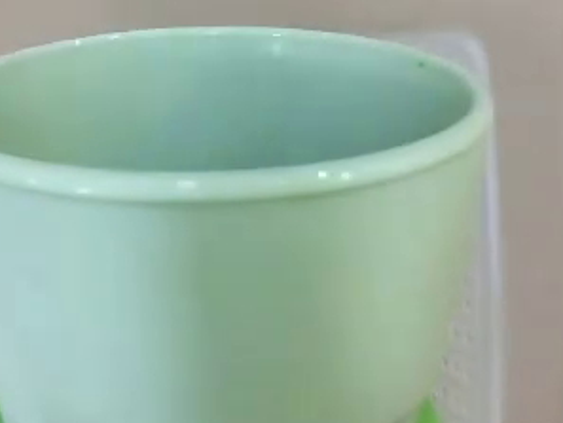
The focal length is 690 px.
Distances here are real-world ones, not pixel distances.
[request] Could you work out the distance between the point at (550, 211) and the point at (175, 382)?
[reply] ~9.6 inches
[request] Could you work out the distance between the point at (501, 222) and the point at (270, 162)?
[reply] ~6.9 inches
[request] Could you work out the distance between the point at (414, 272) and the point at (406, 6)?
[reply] ~8.8 inches
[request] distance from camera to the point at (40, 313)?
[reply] ~2.7 inches
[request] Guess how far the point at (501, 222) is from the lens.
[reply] ~10.9 inches
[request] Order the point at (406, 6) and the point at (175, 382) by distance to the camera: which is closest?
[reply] the point at (175, 382)
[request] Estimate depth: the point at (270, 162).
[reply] ~5.1 inches
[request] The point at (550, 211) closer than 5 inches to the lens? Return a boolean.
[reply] false
